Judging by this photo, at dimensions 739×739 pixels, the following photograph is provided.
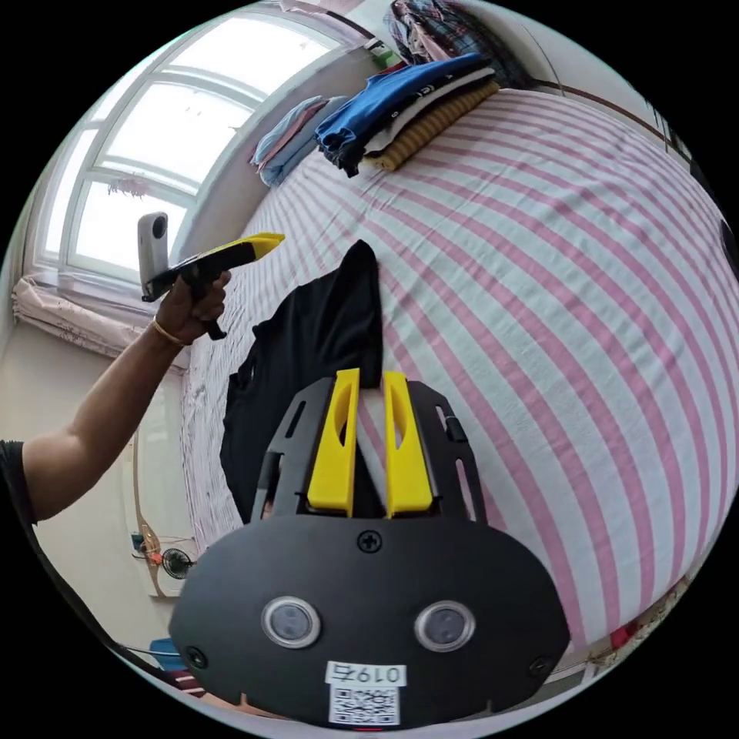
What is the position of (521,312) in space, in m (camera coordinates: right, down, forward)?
(0.146, -0.061, 0.177)

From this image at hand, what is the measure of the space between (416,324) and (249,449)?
0.534 m

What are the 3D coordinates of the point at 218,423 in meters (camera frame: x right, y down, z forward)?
(-0.668, 0.206, 0.782)

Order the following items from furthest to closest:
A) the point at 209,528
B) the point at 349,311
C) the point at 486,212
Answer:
the point at 209,528 → the point at 349,311 → the point at 486,212

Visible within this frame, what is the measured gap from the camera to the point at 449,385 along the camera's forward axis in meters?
0.220

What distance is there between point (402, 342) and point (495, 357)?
11.5 centimetres

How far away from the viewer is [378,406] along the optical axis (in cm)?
27.6

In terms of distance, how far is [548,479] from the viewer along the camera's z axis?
140 millimetres

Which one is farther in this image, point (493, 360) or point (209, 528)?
point (209, 528)

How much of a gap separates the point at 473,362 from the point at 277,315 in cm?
45.1

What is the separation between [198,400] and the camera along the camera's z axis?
3.926 feet

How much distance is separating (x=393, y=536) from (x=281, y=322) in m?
0.509

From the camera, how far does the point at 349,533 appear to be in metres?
0.046

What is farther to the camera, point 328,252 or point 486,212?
point 328,252

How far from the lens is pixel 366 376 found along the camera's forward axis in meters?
0.284

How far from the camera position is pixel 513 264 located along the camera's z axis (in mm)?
184

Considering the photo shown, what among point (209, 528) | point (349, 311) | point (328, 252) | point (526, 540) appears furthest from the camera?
point (209, 528)

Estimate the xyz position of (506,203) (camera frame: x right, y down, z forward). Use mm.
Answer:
(167, -214, 187)

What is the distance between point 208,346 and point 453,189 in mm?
1509

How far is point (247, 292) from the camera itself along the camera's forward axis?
0.765 metres

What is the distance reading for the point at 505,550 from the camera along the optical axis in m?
0.040

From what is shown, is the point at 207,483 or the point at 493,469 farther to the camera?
the point at 207,483

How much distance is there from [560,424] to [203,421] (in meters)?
1.443
